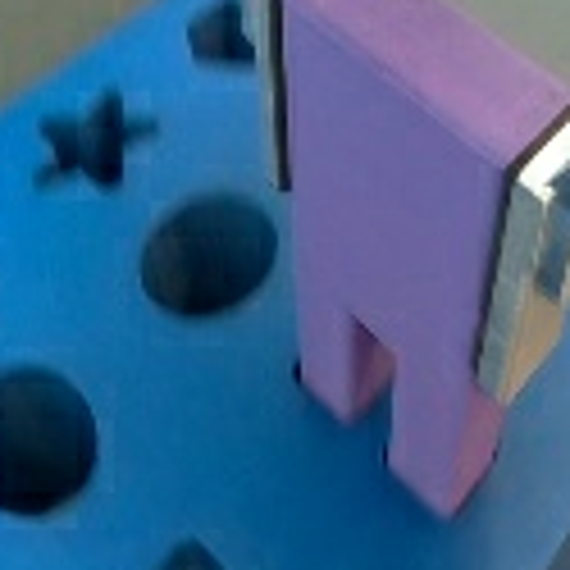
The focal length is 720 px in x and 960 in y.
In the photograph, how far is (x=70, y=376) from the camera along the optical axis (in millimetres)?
206

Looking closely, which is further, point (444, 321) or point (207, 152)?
point (207, 152)

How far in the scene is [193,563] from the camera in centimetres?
17.8

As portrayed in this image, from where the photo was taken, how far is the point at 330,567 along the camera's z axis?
0.16 metres

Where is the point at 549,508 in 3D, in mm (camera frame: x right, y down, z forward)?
(64, 40, 165)

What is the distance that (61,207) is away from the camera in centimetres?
24.7

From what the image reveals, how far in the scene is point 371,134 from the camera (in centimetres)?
13.6

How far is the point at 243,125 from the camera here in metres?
0.26

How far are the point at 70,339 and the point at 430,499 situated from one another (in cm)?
11.0

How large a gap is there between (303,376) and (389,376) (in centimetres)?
2.3

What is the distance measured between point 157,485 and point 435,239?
0.294 ft

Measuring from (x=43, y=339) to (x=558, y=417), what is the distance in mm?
146

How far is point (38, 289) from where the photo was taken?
0.23 m

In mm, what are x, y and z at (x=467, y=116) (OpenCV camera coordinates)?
(31, -21, 120)

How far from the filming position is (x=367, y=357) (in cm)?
18.0

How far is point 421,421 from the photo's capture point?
0.16 meters

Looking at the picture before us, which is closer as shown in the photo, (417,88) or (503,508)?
(417,88)

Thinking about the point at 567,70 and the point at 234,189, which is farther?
the point at 567,70

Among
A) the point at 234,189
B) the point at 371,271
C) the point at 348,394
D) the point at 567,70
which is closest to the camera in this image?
the point at 371,271

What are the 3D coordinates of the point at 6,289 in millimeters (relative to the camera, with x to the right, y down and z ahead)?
(-84, 2, 228)

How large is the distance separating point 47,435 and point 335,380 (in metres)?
0.10

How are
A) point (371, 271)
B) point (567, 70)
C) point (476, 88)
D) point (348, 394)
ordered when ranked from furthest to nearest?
point (567, 70)
point (348, 394)
point (371, 271)
point (476, 88)

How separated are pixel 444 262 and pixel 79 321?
0.405ft
